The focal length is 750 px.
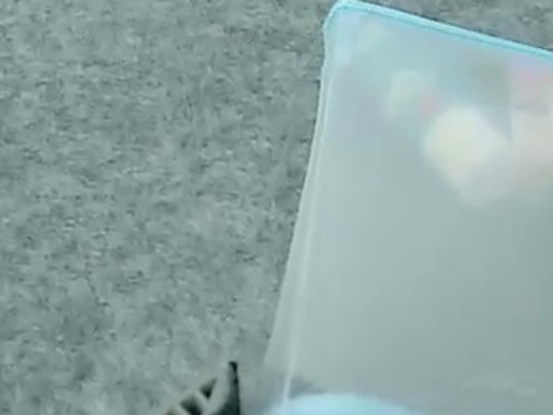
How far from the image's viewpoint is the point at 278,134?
26.0 cm

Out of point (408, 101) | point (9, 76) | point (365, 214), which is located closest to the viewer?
point (365, 214)

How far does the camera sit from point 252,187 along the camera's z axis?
0.811ft

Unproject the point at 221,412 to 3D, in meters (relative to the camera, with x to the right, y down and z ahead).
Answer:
(-0.008, 0.031, 0.112)

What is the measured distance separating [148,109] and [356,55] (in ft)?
0.249

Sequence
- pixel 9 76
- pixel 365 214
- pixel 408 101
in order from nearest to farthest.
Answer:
pixel 365 214, pixel 408 101, pixel 9 76

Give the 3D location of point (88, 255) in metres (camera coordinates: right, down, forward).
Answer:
(-0.058, 0.015, 0.234)

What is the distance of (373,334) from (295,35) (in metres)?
0.140

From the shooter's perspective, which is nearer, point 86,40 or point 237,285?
point 237,285

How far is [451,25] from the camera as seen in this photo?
29.3 cm

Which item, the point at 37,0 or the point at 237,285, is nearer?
the point at 237,285

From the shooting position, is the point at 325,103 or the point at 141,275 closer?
the point at 141,275

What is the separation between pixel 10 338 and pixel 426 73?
158mm

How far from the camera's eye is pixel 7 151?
0.847 feet

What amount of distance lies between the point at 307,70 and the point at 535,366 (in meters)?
0.141

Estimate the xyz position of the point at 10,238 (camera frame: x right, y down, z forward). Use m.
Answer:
(-0.082, 0.010, 0.238)

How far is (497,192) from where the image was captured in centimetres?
22.2

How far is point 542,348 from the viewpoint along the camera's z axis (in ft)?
0.618

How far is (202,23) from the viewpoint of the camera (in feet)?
0.960

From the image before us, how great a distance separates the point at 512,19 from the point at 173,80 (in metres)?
0.134

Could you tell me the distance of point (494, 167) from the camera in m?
0.229

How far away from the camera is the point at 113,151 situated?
25.7cm

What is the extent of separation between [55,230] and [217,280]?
0.179 feet
